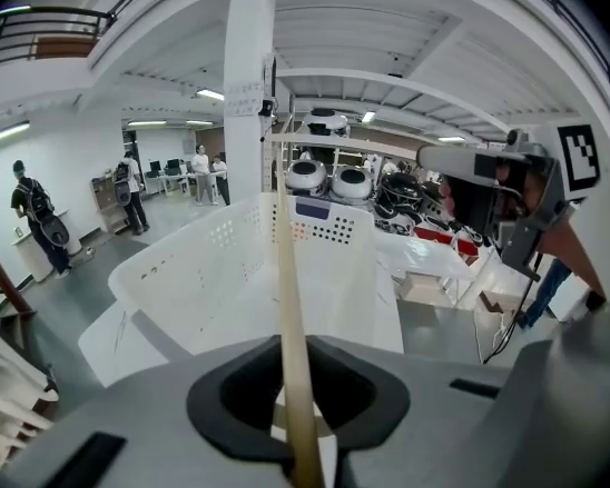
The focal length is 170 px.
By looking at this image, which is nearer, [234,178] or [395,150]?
[395,150]

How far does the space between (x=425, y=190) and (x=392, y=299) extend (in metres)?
1.232

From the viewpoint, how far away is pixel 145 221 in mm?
2713

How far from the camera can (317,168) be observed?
1196 mm

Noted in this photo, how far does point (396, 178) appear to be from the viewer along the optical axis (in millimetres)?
1077

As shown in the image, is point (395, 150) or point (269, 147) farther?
point (269, 147)

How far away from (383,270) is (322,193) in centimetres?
86.0

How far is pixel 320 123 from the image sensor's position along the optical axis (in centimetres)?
93.5

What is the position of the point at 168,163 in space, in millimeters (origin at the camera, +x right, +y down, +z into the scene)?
(-4252, -2643, 4144)

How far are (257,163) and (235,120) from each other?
312mm

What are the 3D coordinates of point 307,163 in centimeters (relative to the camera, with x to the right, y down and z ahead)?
(2.6, -60.9, 122.0)

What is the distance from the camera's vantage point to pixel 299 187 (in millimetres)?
1134

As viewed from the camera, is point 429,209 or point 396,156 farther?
point 429,209

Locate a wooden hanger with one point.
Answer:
[286, 287]

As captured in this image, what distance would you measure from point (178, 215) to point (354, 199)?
13.699 ft

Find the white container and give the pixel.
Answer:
(196, 268)

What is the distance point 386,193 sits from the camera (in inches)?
44.95

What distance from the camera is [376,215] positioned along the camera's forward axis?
1063 mm

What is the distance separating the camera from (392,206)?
3.620 feet
